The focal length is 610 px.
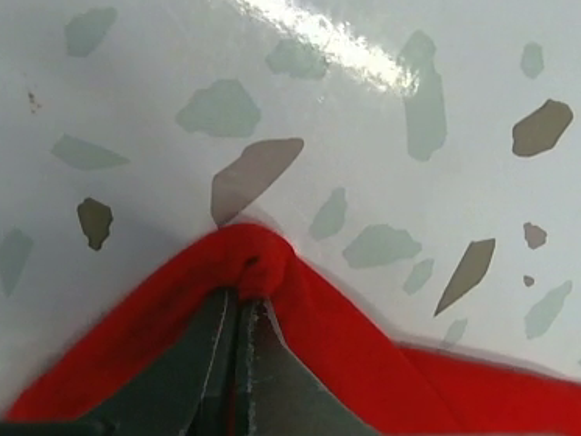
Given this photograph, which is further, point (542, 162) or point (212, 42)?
point (542, 162)

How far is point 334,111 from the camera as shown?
0.139 m

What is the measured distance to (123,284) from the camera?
14.1 cm

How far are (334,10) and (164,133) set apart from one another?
0.045 m

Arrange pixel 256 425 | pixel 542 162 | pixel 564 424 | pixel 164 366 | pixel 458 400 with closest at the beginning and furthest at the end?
pixel 256 425
pixel 164 366
pixel 542 162
pixel 458 400
pixel 564 424

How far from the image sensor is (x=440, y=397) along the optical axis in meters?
0.188

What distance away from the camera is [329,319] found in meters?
0.160

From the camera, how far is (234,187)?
0.139m

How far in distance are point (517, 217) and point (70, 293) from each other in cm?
12.1

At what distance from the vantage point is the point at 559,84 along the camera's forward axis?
15.7cm

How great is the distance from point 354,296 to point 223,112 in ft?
0.210

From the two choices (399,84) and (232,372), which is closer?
(232,372)

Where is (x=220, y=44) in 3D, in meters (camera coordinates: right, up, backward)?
(-0.015, 0.036, -0.124)

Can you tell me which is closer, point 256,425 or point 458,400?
point 256,425

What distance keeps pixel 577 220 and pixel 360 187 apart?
74mm

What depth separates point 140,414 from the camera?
7.6 cm

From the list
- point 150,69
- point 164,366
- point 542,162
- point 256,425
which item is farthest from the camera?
point 542,162

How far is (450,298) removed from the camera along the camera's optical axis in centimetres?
17.7

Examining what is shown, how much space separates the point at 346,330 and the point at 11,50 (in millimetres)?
105

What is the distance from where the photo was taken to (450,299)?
0.582 ft

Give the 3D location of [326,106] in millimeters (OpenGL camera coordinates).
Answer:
(8, 25, -138)

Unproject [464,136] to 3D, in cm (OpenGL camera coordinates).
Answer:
(4.4, 2.1, -15.4)
